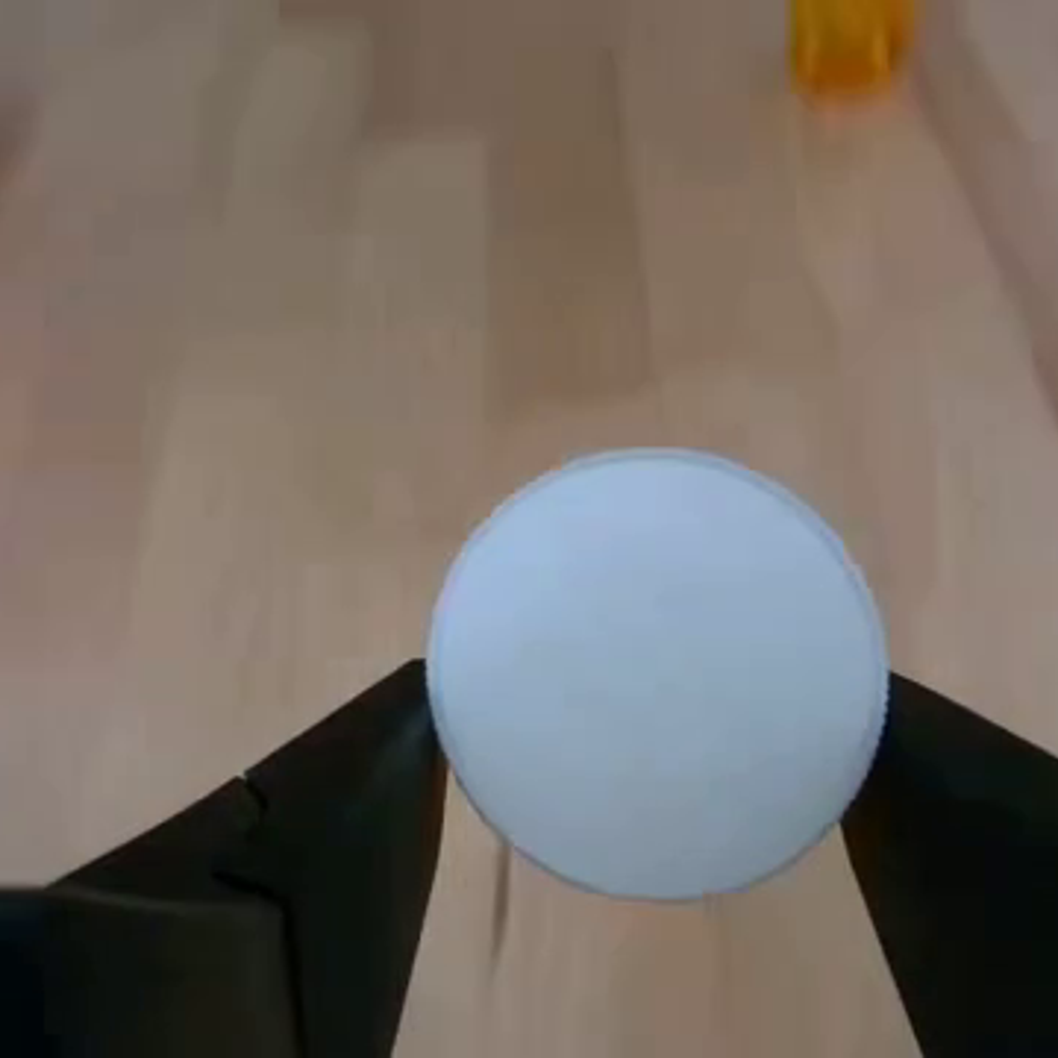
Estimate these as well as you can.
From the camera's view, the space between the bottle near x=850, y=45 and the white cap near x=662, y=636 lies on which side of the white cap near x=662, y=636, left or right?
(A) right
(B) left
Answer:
A
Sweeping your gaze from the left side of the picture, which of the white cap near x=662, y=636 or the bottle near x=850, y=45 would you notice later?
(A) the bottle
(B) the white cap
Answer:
A
